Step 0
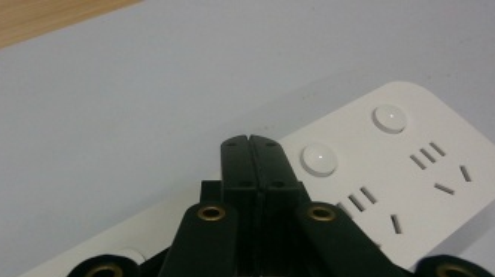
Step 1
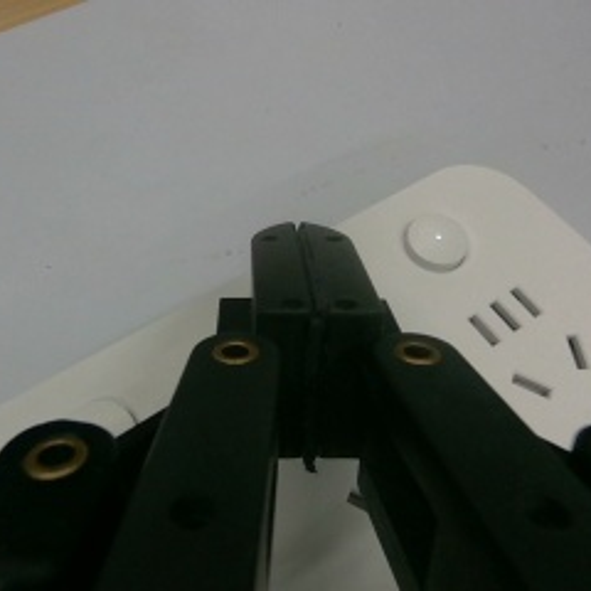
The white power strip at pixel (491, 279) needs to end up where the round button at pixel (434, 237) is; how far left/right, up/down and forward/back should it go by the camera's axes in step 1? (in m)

left: 0.012, up: 0.010, forward: 0.004

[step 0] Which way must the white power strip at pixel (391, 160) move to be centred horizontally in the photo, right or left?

left

